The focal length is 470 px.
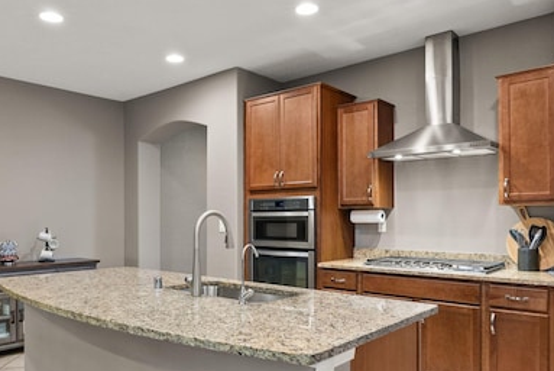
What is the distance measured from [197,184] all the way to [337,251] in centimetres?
223

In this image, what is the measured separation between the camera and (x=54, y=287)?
8.17 feet

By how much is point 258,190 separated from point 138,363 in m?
2.72

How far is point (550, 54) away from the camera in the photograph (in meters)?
3.63

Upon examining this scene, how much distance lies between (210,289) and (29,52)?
9.86 feet

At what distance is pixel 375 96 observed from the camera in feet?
14.9

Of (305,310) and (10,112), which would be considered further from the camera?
(10,112)

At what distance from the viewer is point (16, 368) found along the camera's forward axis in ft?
12.8

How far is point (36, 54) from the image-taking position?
13.9ft

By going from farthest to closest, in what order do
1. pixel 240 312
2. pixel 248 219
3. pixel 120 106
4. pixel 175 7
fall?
1. pixel 120 106
2. pixel 248 219
3. pixel 175 7
4. pixel 240 312

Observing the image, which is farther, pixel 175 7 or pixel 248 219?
pixel 248 219

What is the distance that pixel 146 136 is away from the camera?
5717 millimetres

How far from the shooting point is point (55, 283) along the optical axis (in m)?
2.64

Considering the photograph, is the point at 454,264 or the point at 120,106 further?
the point at 120,106

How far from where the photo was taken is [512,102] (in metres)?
3.36

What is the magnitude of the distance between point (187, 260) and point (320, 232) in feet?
7.89

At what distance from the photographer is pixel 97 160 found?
569cm

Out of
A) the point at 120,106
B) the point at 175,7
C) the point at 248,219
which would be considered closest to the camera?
the point at 175,7

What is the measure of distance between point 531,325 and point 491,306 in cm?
25

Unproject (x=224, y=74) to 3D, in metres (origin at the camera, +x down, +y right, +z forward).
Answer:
(-1.10, -0.53, 4.83)

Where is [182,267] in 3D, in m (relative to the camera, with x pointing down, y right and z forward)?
(1.06, -1.22, 5.93)

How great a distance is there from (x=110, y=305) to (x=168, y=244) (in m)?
4.12

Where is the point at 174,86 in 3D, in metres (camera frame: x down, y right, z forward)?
(-1.10, -1.16, 5.33)
